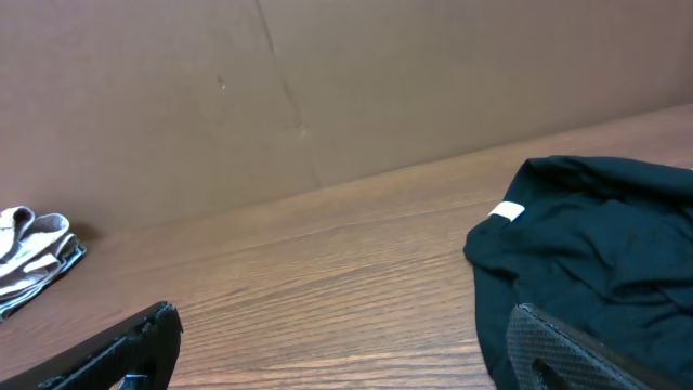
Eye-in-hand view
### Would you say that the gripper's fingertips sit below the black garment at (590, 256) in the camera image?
Yes.

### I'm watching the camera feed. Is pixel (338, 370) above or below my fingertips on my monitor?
In the photo, pixel (338, 370) is below the fingertips.

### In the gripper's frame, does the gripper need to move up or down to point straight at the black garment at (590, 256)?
Move down.

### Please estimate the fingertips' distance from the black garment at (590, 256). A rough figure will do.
It's 28 centimetres.

